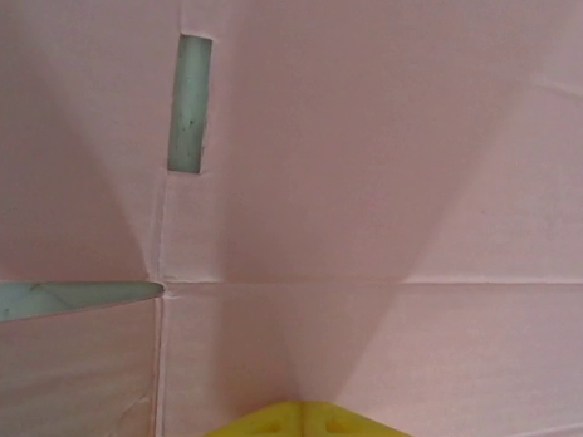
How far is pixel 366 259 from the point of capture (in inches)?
3.65

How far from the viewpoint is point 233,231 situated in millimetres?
82

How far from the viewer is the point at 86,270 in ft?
0.240

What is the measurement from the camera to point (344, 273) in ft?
0.299

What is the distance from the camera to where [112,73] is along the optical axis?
7.1cm

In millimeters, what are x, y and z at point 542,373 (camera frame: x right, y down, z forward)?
(62, 38, 119)

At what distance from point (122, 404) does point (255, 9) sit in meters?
0.066

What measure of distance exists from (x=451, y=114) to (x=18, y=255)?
0.255 feet

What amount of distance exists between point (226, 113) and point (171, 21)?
0.59 inches

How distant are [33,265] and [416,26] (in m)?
0.074

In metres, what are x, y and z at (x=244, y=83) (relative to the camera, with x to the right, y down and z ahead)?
(-0.007, -0.021, 0.078)

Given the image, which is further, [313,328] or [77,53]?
[313,328]

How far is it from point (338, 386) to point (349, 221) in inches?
1.29

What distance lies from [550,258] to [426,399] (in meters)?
0.044

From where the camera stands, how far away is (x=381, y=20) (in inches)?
3.37

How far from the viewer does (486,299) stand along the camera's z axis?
0.350 feet

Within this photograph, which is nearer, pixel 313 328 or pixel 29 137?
pixel 29 137

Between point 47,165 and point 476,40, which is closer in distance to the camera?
point 47,165

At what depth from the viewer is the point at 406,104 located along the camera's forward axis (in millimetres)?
90

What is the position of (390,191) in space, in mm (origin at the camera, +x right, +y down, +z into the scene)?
(18, -5, 92)

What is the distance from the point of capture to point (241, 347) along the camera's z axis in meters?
0.085
